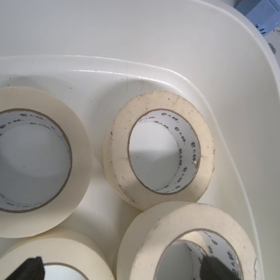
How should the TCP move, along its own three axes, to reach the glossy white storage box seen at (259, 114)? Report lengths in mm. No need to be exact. right: 134 mm, up: 42 mm, forward: 117 mm
